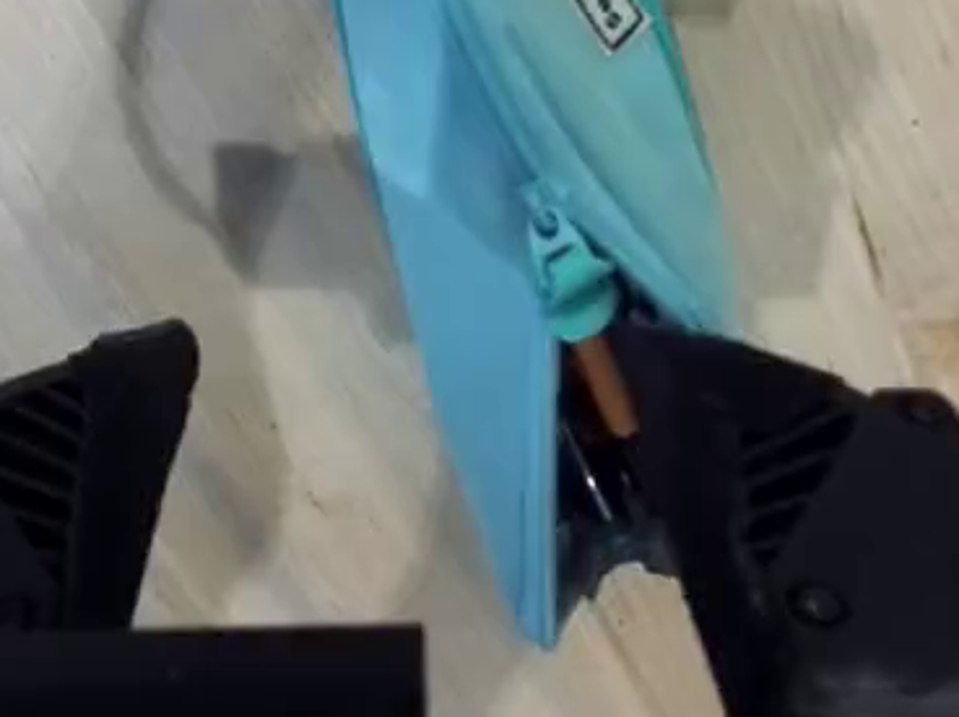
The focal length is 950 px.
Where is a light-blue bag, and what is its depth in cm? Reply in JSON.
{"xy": [526, 115], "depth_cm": 19.1}
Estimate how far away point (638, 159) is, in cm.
22.3
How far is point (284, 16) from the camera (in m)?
0.280
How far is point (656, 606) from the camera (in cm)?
36.4
